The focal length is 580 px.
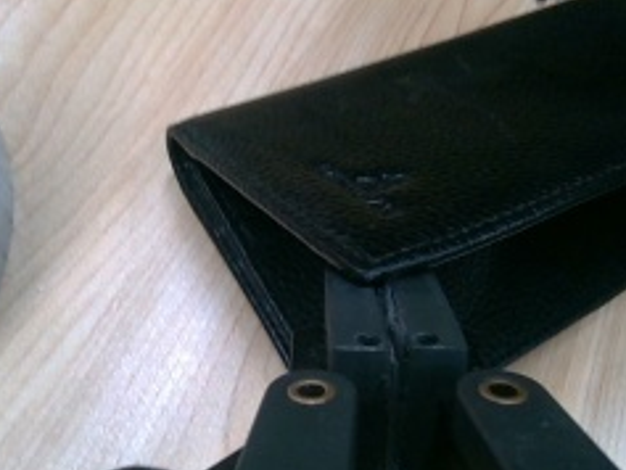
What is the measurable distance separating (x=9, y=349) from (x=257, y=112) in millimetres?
83

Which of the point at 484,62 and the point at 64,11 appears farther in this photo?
the point at 64,11

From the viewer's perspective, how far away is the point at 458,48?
17.5 centimetres

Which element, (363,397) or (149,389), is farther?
(149,389)

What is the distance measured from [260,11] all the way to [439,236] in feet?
0.467

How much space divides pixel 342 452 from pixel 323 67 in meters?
0.159

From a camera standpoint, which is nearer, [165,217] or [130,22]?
[165,217]

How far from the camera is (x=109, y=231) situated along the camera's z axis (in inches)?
6.04

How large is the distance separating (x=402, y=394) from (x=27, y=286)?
0.107 m

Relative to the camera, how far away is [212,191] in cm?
14.3

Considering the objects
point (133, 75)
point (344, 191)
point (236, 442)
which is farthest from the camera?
point (133, 75)

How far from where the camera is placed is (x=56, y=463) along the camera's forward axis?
123mm

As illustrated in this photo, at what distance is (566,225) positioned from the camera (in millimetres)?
170

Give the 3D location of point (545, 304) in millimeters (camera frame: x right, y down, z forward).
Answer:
(63, 19, 155)

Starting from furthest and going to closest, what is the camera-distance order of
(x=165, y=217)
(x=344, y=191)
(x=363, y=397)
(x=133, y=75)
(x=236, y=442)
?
(x=133, y=75) > (x=165, y=217) > (x=236, y=442) > (x=344, y=191) > (x=363, y=397)

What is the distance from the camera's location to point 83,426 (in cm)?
12.8

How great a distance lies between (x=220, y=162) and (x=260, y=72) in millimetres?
78

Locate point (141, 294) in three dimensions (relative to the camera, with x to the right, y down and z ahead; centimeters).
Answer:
(-4.4, 1.5, 14.6)

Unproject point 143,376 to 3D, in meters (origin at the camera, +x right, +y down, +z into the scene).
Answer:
(-0.041, 0.034, 0.136)

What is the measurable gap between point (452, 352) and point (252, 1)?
0.558 feet

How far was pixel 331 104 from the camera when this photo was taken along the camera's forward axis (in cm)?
14.7

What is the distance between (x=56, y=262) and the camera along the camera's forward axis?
14.6 centimetres

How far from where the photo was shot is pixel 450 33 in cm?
21.7
